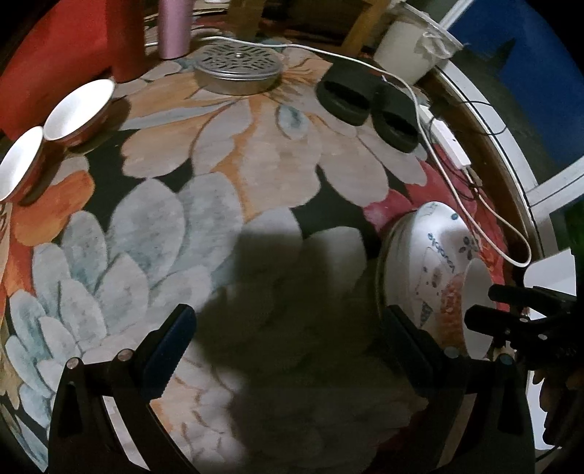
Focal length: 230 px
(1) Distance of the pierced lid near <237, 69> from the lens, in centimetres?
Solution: ~23.0 cm
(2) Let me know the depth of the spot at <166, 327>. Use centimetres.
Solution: ~8.4 cm
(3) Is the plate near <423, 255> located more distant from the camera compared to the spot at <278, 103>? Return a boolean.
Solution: false
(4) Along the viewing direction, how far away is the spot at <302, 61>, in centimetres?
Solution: ~34.7 cm
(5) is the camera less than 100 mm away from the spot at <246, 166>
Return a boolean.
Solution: false
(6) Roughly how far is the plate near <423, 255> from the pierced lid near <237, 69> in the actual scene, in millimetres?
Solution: ~333 mm
